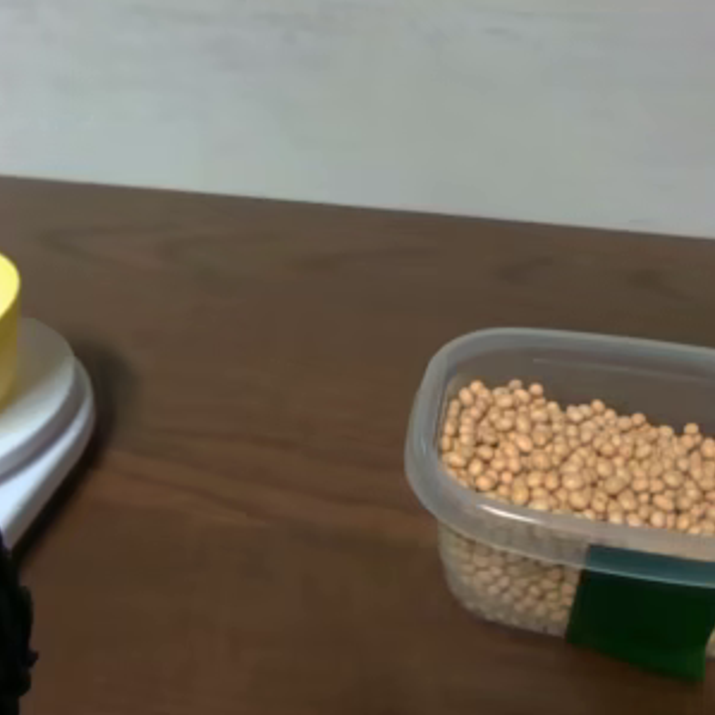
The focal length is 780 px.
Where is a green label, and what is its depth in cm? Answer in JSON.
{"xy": [642, 618], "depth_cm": 25.8}
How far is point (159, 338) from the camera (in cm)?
45.4
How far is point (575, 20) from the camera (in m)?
0.536
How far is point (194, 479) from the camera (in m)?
0.353
